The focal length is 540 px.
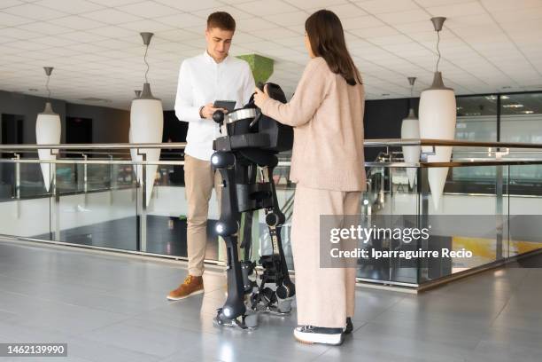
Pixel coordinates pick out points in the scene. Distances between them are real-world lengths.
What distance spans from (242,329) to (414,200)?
1.42m

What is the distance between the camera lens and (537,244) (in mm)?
4820

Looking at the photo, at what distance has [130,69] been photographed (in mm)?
9625

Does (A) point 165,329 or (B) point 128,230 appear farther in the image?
(B) point 128,230

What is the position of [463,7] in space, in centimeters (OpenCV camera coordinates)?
(197, -177, 549)

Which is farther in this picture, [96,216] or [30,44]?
[30,44]

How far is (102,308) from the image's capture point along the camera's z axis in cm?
282

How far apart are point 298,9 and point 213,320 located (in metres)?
3.89

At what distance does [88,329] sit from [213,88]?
53.0 inches

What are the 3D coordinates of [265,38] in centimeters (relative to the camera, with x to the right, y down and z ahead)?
(-7, -184, 696)

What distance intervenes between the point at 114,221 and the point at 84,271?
6.44 feet

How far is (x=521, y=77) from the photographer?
10625 millimetres

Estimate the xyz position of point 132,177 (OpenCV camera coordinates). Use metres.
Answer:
(-1.24, -0.03, 4.82)

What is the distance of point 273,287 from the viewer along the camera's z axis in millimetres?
3146

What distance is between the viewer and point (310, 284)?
89.0 inches

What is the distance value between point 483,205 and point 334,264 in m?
3.27

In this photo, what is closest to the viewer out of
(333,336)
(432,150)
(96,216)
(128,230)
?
(333,336)

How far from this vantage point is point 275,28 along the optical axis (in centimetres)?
645

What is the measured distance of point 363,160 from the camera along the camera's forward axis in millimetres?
2398

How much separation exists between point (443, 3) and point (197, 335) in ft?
14.2

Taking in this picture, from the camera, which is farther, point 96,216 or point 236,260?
point 96,216

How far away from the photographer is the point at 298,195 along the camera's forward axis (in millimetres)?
2311

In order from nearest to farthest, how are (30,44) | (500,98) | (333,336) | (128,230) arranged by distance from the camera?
(333,336) → (128,230) → (30,44) → (500,98)
